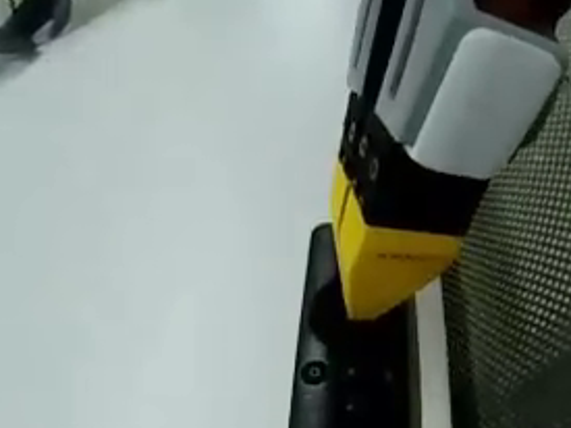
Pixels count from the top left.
Estimate the distance from the camera to the slim black remote control near (339, 408).
0.121 metres
Along the viewing direction, how far away is the point at (113, 227)?
0.210 metres
Please tell me the depth of the white table near (38, 279) as seen from the camera.
0.193 metres
Find the real distance, not the image one, between the slim black remote control near (339, 408) and the white table near (38, 279).
0.160 metres
